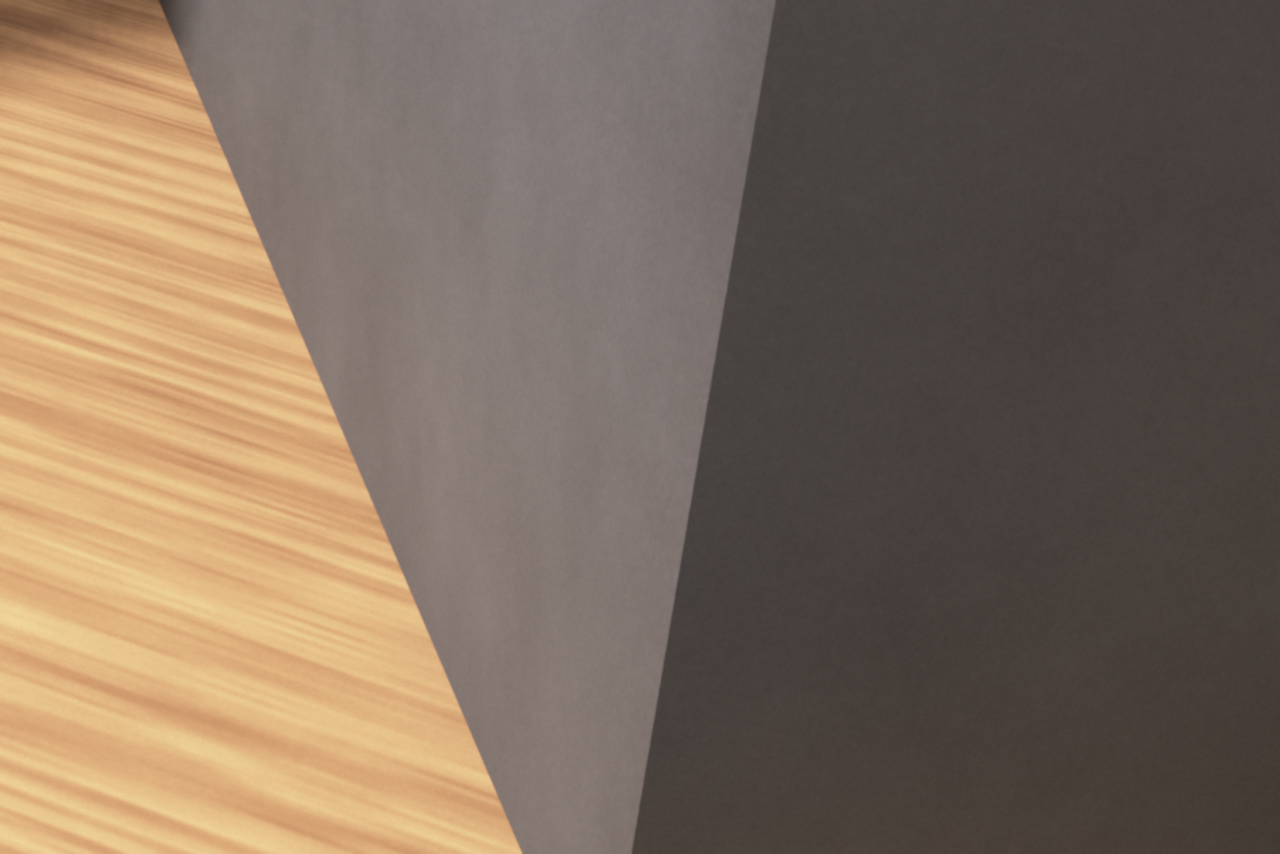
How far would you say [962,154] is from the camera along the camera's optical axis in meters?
0.28

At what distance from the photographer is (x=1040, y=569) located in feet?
1.03

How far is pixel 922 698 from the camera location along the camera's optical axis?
0.32 metres

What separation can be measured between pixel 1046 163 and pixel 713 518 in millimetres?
55

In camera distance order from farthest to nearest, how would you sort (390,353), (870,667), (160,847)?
(390,353) → (160,847) → (870,667)

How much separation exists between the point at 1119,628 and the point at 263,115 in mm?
253

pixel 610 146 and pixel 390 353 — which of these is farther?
pixel 390 353

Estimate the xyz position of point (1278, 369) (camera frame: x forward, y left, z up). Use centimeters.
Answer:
(31.1, -7.7, 0.7)

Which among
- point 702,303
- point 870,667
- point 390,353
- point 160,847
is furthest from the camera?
point 390,353

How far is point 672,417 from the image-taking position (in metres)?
0.30

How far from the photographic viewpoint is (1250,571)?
0.33 m

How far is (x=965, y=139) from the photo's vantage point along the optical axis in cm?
28.2

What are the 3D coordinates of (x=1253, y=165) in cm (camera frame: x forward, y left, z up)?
(29.5, -7.0, 3.0)

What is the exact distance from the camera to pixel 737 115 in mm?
277

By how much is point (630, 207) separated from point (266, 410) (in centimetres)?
16.9

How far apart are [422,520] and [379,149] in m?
0.06

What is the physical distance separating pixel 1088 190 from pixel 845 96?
34 mm

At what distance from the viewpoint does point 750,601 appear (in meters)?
0.30

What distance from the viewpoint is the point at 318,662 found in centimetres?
39.7

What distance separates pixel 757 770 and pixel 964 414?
52 millimetres

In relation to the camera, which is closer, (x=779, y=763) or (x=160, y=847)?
(x=779, y=763)

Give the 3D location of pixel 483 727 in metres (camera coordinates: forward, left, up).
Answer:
(0.380, 0.023, -0.044)
